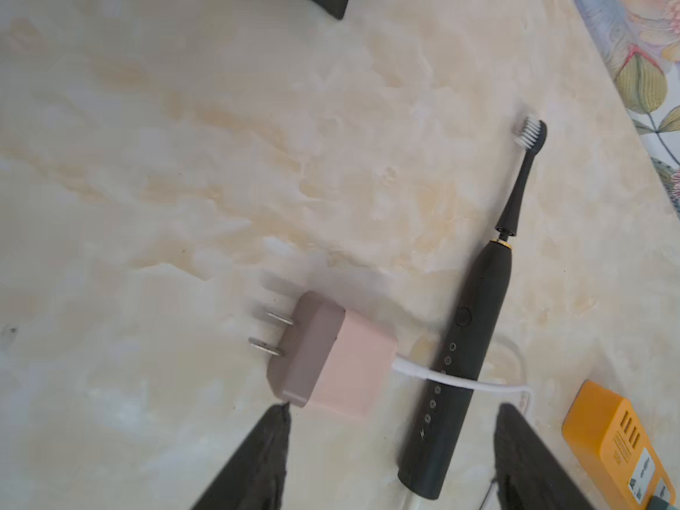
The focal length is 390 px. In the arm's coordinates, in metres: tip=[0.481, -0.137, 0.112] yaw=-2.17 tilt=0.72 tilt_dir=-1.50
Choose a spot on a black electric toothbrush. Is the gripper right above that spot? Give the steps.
Black electric toothbrush: pixel (443, 406)
Where the gripper would land: (270, 319)
Error right in the image: about 0.088 m
Error up in the image: about -0.056 m
Image right, in the arm's axes = (cos(yaw), sin(yaw)) = (cos(-2.17), sin(-2.17)) = (-0.564, -0.826)
Image up, in the arm's axes = (-sin(yaw), cos(yaw)) = (0.826, -0.564)
Move = error right * image right + error up * image up = 0.088 * (-0.564, -0.826) + (-0.056) * (0.826, -0.564) = (-0.096, -0.041) m
Target = tip + move = (0.481, -0.137) + (-0.096, -0.041) = (0.385, -0.178) m
Distance to move = sqrt((-0.096)^2 + (-0.041)^2) = 0.104 m
Lined up (within 0.02 m)? 0.104 >= 0.02, so no
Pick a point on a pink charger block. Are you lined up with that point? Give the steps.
Pink charger block: pixel (331, 369)
Where the gripper would land: (270, 319)
Error right in the image: about 0.018 m
Error up in the image: about -0.016 m
Image right, in the arm's axes = (cos(yaw), sin(yaw)) = (cos(-2.17), sin(-2.17)) = (-0.564, -0.826)
Image up, in the arm's axes = (-sin(yaw), cos(yaw)) = (0.826, -0.564)
Move = error right * image right + error up * image up = 0.018 * (-0.564, -0.826) + (-0.016) * (0.826, -0.564) = (-0.023, -0.006) m
Target = tip + move = (0.481, -0.137) + (-0.023, -0.006) = (0.458, -0.143) m
Distance to move = sqrt((-0.023)^2 + (-0.006)^2) = 0.024 m
Lined up (within 0.02 m)? 0.024 >= 0.02, so no
